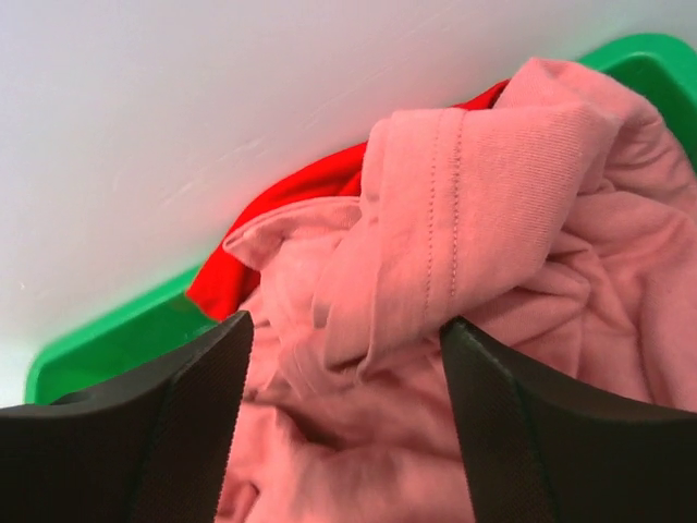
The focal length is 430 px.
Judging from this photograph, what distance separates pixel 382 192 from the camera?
0.12 meters

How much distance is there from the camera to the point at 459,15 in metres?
0.16

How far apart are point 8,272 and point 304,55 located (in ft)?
0.59

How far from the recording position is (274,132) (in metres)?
0.18

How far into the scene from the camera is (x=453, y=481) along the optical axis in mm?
159

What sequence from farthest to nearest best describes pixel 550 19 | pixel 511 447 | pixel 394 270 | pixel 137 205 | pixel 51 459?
pixel 137 205 > pixel 550 19 > pixel 394 270 > pixel 511 447 > pixel 51 459

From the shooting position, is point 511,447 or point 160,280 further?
point 160,280

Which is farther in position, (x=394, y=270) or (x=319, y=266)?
(x=319, y=266)

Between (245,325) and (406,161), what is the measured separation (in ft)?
0.23

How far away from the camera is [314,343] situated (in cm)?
17.3

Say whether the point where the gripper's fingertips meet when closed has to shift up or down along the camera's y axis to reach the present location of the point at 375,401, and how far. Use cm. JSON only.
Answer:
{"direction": "down", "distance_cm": 4.0}

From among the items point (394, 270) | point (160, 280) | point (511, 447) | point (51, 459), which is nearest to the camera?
point (51, 459)

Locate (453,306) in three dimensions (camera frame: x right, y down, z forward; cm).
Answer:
(3.0, 1.1, 12.2)

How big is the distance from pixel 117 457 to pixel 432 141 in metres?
0.10

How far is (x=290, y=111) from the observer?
0.576 feet

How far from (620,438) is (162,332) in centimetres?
24.8

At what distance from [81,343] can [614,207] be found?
0.28 m

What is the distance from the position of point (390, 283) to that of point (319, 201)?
2.66 inches

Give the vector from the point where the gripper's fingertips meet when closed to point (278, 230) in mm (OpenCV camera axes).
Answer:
(-29, -34, 33)

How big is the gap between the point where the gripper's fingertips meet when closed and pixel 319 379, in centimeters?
3.7

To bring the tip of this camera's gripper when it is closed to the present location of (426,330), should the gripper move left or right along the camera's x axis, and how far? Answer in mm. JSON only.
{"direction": "right", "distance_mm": 24}

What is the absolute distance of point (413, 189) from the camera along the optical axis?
0.386 ft

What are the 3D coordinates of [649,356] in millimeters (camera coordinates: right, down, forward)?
(101, 30, 142)

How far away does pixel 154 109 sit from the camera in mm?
166

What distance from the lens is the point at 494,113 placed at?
11.5 cm

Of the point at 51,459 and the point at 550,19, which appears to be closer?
the point at 51,459

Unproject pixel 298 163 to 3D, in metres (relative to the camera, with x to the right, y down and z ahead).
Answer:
(-0.023, -0.047, 0.196)
